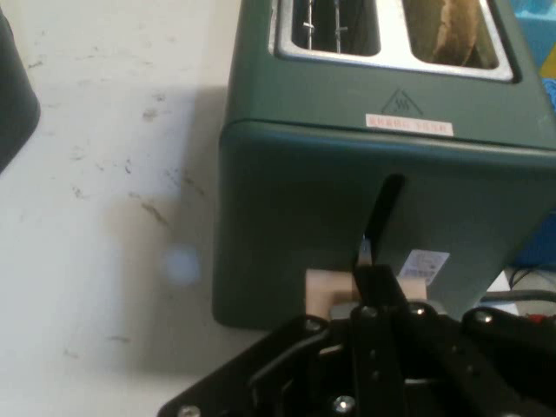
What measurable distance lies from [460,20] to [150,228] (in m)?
0.21

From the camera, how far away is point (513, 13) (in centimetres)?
23.9

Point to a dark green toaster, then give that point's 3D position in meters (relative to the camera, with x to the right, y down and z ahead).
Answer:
[296,217], at (0.007, 0.004, 0.206)

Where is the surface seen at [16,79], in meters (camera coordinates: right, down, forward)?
(-0.168, -0.082, 0.341)

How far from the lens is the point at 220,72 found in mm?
433

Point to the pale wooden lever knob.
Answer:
[326, 291]

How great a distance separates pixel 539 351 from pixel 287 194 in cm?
9.9

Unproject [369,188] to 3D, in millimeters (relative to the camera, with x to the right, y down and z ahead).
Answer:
(33, -7, 191)

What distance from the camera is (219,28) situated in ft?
1.54

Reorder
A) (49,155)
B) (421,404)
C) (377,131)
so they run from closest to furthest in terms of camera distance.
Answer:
(421,404)
(377,131)
(49,155)

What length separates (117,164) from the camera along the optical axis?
1.185 feet

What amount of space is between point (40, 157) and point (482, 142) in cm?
29.0

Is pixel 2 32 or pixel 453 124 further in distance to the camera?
pixel 2 32

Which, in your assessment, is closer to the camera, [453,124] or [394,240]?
[453,124]

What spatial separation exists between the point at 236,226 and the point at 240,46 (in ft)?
0.23

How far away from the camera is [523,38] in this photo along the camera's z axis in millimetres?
227

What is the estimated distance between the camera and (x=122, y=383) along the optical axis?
0.27m

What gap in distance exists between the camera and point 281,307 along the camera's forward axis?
0.27 m

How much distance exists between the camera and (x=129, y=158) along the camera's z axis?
36.5 cm
